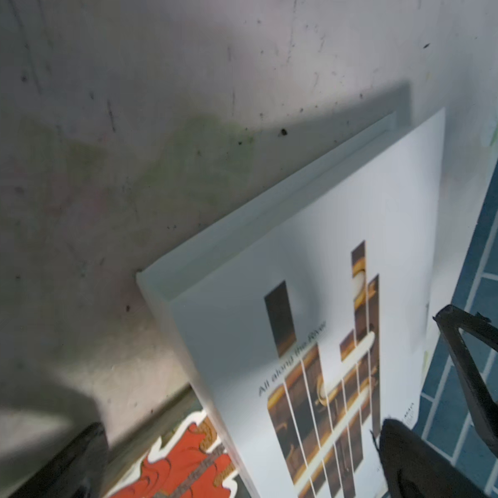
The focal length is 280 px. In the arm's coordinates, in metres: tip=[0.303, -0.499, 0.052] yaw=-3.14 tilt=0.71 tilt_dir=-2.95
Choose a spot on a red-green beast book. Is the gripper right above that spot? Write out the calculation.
Red-green beast book: at (183, 465)
Going straight down, the gripper lands at: (241, 421)
Gap right in the picture ≈ -0.012 m
Gap up in the picture ≈ -0.035 m
Picture right, in the arm's axes = (cos(yaw), sin(yaw)) = (cos(-3.14), sin(-3.14)) = (-1.000, -0.002)
Picture up, in the arm's axes = (-sin(yaw), cos(yaw)) = (0.002, -1.000)
Move = gap right × picture right + gap up × picture up = -0.012 × (-1.000, -0.002) + (-0.035) × (0.002, -1.000) = (0.012, 0.035) m
New position = tip + move = (0.303, -0.499) + (0.012, 0.035) = (0.315, -0.464) m
Distance to move = √(0.012² + 0.035²) = 0.037 m
Lined up (within 0.02 m)? 0.037 ≥ 0.02, so no
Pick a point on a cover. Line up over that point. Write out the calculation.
Cover: at (330, 259)
Going straight down, the gripper lands at: (241, 421)
Gap right in the picture ≈ 0.043 m
Gap up in the picture ≈ 0.046 m
Picture right, in the arm's axes = (cos(yaw), sin(yaw)) = (cos(-3.14), sin(-3.14)) = (-1.000, -0.002)
Picture up, in the arm's axes = (-sin(yaw), cos(yaw)) = (0.002, -1.000)
Move = gap right × picture right + gap up × picture up = 0.043 × (-1.000, -0.002) + 0.046 × (0.002, -1.000) = (-0.043, -0.046) m
New position = tip + move = (0.303, -0.499) + (-0.043, -0.046) = (0.260, -0.545) m
Distance to move = √((-0.043)² + (-0.046)²) = 0.063 m
Already lined up (within 0.02 m)? 0.063 ≥ 0.02, so no
